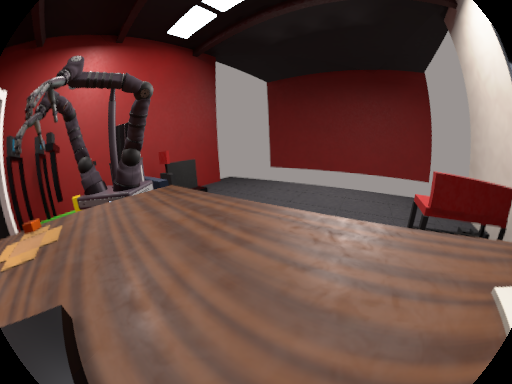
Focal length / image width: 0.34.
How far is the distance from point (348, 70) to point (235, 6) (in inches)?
190.82

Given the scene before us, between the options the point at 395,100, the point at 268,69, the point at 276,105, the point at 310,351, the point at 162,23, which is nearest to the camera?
the point at 310,351

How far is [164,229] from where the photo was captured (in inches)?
11.81

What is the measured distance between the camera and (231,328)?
115 mm

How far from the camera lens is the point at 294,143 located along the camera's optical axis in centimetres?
698.1

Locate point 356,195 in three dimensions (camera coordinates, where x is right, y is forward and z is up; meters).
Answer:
(2.078, 3.203, -0.072)

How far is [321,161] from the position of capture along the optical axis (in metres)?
6.483

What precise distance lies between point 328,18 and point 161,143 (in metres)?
4.807

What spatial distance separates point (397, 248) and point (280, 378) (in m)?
0.234

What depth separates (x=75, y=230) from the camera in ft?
0.849

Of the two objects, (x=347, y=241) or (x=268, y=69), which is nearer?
(x=347, y=241)

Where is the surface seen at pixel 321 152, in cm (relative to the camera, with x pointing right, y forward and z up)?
(256.3, 639.2, 154.6)

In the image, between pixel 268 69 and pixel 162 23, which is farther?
pixel 268 69

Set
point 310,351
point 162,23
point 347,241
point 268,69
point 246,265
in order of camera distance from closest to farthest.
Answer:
1. point 310,351
2. point 246,265
3. point 347,241
4. point 162,23
5. point 268,69

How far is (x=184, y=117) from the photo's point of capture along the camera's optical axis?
12.825 feet

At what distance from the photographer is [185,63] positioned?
3507mm

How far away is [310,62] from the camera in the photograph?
4.652 meters

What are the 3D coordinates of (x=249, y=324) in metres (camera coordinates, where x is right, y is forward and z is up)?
(-0.006, 0.119, -0.113)

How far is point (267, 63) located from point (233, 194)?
4756 millimetres

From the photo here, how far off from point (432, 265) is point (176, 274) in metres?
0.338

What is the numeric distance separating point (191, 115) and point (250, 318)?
4.776m

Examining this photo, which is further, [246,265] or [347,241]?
[347,241]

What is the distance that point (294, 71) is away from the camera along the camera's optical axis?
218.62 inches
